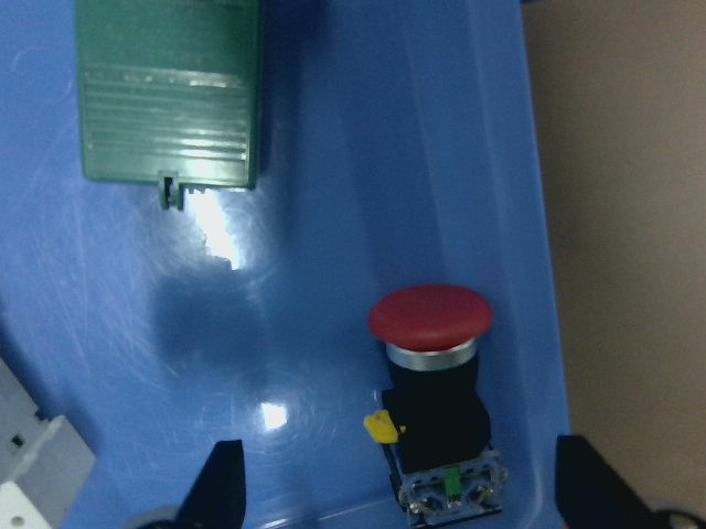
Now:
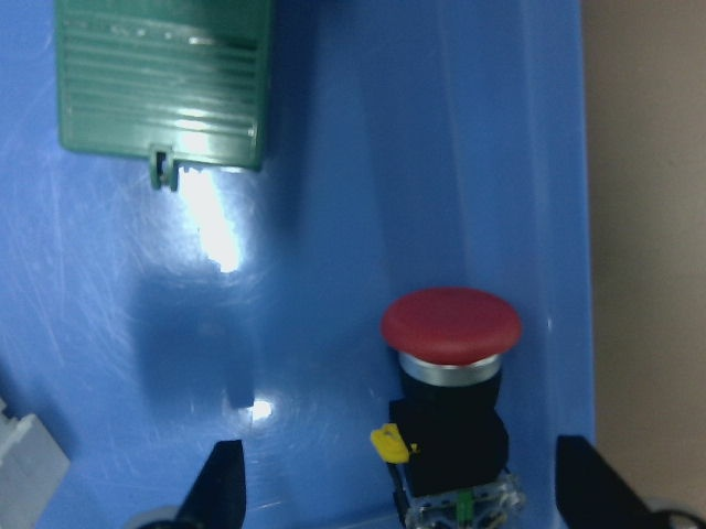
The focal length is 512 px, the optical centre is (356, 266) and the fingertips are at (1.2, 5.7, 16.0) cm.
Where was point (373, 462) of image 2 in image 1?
[371, 449]
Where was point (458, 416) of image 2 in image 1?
[441, 397]
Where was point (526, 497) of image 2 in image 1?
[509, 472]
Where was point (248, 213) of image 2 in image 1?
[247, 226]
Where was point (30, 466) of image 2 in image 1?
[61, 462]
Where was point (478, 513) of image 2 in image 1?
[465, 487]
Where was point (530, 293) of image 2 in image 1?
[499, 286]
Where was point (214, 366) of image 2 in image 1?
[222, 365]
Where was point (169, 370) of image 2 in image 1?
[182, 371]
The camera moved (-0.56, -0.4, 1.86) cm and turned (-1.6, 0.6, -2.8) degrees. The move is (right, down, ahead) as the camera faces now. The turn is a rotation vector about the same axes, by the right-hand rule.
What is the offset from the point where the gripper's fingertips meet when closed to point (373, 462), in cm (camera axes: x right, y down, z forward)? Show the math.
In image 1: (371, 449)
Lens distortion: small
With the camera's turn undone = (371, 449) rotated by (1.6, -0.6, 2.8) degrees = (357, 433)
Parallax in y = 433 - 462 = -29 px
Pixels from centre = 433 - 266 = 167 px
Depth = (focal length * move down - pixels from centre * move ahead) / parallax = (512 * (-0.4) - 167 * 1.86) / (-29) = (-204.8 - 310.62) / (-29) = -515.42 / (-29) = 17.8 cm
Right of the camera = (x - centre x) * depth / focal length = (373 - 356) * 17.8 / 512 = 0.6 cm
Down from the camera = (y - centre y) * depth / focal length = (462 - 266) * 17.8 / 512 = 6.8 cm
From the fingertips = (right, down, depth) - fingertips = (0.6, 6.8, 17.8) - (1.2, 5.7, 16.0) = (-0.6, 1.1, 1.8) cm
Is that point where the fingertips would close? no
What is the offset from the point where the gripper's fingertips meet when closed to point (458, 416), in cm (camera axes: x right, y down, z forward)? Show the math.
In image 1: (441, 397)
Lens distortion: small
With the camera's turn undone = (441, 397) rotated by (1.6, -0.6, 2.8) degrees = (429, 385)
Parallax in y = 385 - 416 = -31 px
Pixels from centre = 385 - 266 = 119 px
Depth = (focal length * move down - pixels from centre * move ahead) / parallax = (512 * (-0.4) - 119 * 1.86) / (-31) = (-204.8 - 221.34) / (-31) = -426.14 / (-31) = 13.7 cm
Right of the camera = (x - centre x) * depth / focal length = (458 - 356) * 13.7 / 512 = 2.7 cm
Down from the camera = (y - centre y) * depth / focal length = (416 - 266) * 13.7 / 512 = 4.0 cm
From the fingertips = (right, down, depth) - fingertips = (2.7, 4.0, 13.7) - (1.2, 5.7, 16.0) = (1.5, -1.7, -2.3) cm
Is that point where the fingertips would close? no
